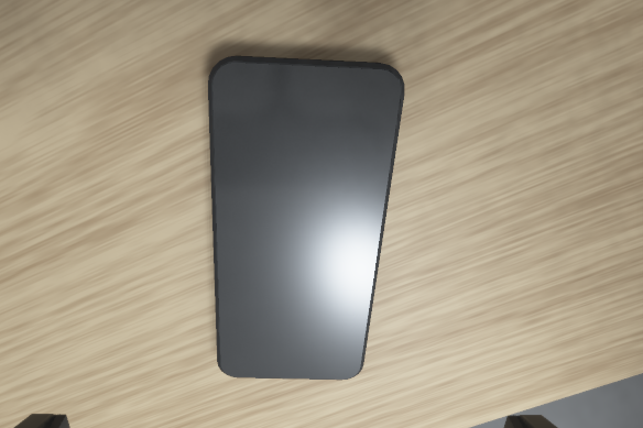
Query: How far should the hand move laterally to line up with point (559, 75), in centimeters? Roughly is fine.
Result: Right 11 centimeters
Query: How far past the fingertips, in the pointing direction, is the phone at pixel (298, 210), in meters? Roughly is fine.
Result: 0.09 meters
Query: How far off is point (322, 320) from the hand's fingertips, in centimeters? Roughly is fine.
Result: 10 centimeters
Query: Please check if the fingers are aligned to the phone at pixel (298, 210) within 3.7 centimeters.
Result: Yes
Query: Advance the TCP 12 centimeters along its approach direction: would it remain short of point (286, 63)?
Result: No
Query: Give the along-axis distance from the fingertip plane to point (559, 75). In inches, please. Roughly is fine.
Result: 4 inches
